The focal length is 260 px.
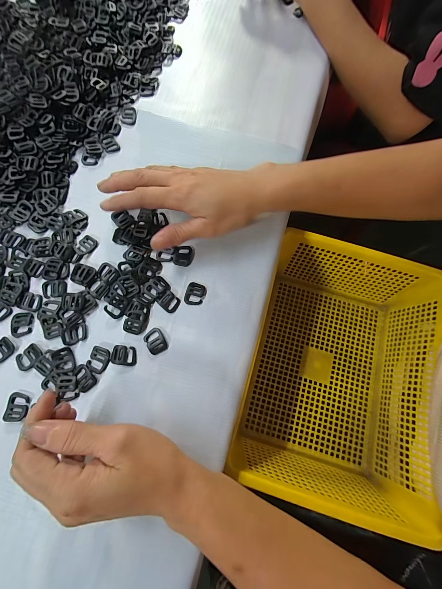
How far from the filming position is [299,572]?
0.179 metres

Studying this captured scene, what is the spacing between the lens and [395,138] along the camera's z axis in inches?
14.80

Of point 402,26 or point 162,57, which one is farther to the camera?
point 402,26

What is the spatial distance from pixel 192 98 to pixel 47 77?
0.175m

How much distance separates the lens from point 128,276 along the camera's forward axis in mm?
260

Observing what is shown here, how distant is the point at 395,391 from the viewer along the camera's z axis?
1.111 ft

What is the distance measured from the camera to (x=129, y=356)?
0.243 meters

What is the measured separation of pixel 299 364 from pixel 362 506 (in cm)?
16.8

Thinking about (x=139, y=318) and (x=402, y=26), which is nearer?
(x=139, y=318)

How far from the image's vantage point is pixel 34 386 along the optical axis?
0.763ft

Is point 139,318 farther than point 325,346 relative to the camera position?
No

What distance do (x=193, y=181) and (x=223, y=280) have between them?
9.8 cm

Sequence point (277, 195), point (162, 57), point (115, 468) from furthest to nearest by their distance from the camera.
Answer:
1. point (162, 57)
2. point (277, 195)
3. point (115, 468)

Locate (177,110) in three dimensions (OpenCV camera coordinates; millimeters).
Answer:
(-56, -239, 331)

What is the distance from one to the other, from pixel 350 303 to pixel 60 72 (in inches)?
20.01

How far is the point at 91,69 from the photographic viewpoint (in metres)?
0.319

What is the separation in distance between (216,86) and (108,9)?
173 millimetres

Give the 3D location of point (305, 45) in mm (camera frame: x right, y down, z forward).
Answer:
(121, -358, 366)

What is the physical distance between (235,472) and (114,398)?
0.452ft

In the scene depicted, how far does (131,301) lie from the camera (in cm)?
25.5

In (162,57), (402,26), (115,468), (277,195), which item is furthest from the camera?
(402,26)

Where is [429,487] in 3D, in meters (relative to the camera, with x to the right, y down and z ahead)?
(0.219, 0.202, 0.268)

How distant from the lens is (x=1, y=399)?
0.761 feet
